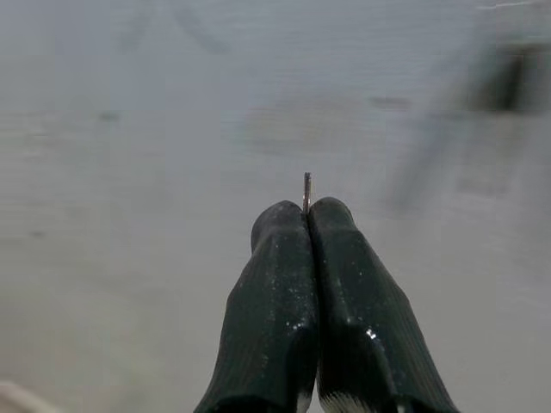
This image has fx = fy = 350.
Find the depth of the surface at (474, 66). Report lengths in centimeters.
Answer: 17.8 centimeters
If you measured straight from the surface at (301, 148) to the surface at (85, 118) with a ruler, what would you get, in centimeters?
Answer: 21.9 centimeters
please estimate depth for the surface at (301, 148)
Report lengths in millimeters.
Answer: 245 millimeters
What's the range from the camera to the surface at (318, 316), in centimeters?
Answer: 6.0 centimeters
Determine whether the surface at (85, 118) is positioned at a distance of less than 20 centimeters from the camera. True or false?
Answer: False
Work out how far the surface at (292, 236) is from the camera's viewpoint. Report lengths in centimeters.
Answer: 7.4 centimeters
